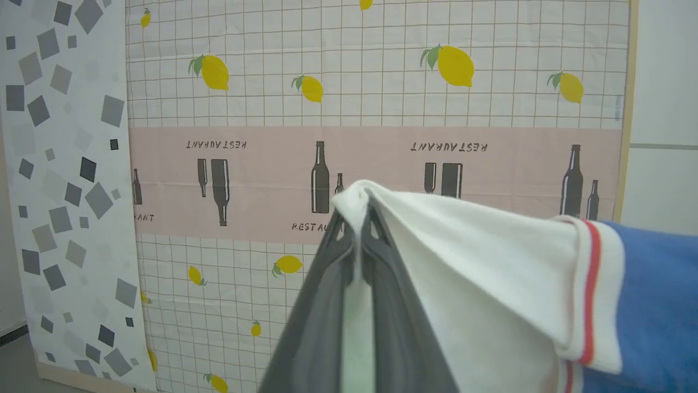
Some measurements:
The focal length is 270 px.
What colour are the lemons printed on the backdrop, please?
The printed lemons are yellow.
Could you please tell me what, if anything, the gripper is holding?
The gripper is holding a piece of white fabric that is joined to a blue section.
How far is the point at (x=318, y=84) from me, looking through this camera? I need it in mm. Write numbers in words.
Six hundred thirty-nine millimetres.
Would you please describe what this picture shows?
A dark gripper pinches a white and blue piece of fabric with a red stripe, in front of a hanging backdrop printed with lemons, bottles and upside-down lettering.
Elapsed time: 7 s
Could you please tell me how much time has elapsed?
The elapsed time is 7 seconds.
